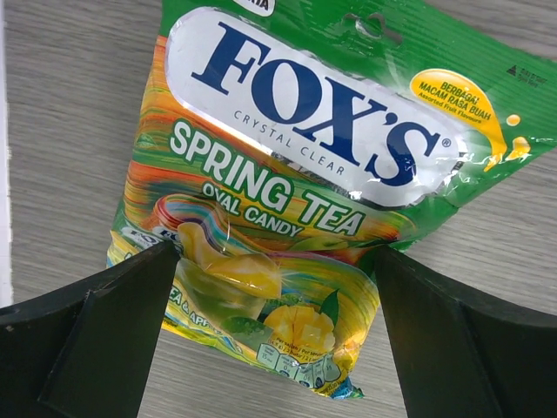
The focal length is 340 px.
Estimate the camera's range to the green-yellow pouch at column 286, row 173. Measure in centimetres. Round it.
10
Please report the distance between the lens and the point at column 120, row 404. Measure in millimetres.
99
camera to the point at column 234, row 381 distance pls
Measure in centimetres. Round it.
18
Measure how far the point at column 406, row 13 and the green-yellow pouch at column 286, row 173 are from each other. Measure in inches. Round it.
2
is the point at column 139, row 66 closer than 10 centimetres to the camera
No
